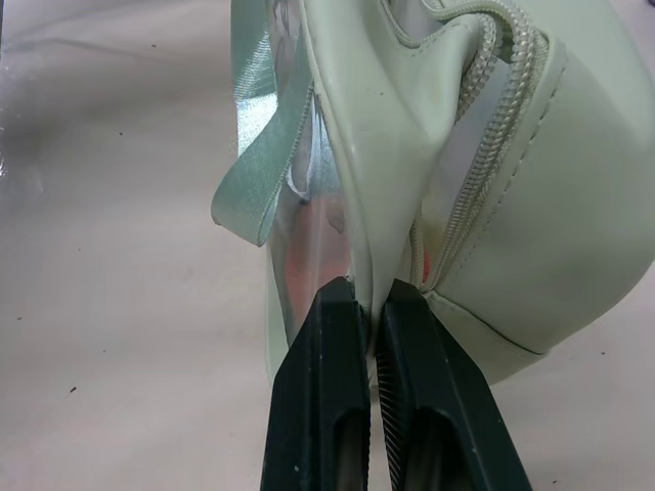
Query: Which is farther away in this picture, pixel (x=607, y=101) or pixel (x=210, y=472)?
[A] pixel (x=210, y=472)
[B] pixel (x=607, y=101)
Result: [A] pixel (x=210, y=472)
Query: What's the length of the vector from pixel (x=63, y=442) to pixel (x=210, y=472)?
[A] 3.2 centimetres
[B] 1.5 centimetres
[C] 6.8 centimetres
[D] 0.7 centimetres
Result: [C] 6.8 centimetres
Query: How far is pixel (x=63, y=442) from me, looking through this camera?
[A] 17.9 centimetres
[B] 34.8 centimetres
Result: [A] 17.9 centimetres
